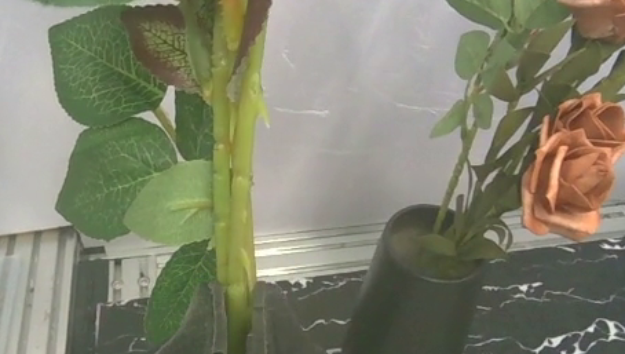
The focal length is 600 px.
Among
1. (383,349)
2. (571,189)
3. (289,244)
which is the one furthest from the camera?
(289,244)

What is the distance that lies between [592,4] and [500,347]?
0.381 metres

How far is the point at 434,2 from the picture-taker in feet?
1.903

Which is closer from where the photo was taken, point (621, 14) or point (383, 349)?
point (621, 14)

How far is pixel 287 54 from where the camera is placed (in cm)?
58.3

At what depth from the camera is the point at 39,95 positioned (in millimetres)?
553

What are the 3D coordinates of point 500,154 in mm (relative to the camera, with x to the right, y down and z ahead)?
(122, -14, 409)

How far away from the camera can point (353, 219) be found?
2.479ft

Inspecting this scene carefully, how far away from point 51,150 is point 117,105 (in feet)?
1.639

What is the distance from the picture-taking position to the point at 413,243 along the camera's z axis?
16.16 inches

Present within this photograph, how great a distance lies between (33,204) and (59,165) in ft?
0.217

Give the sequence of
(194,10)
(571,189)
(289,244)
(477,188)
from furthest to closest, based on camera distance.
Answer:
(289,244), (477,188), (571,189), (194,10)

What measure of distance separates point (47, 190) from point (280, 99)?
274mm

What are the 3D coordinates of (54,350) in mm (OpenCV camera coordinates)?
(-258, 173, 563)

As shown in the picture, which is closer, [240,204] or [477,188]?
[240,204]

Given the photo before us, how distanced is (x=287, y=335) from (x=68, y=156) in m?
0.566

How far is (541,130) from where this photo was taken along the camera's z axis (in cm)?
33.1

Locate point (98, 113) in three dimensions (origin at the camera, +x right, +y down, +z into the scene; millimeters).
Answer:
(-55, -16, 151)

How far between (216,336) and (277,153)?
56.5cm

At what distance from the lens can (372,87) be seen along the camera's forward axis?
0.629 m

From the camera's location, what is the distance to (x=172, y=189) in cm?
13.8

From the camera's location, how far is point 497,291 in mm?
648

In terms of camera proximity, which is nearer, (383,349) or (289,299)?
(383,349)
